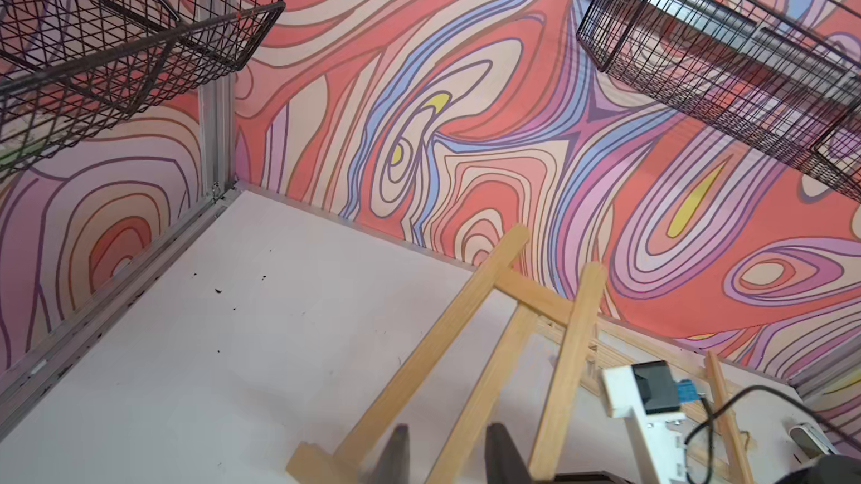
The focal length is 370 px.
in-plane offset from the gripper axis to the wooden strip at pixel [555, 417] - 3.1 inches to the right; 5.9 inches down
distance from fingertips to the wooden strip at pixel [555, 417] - 8.4 inches
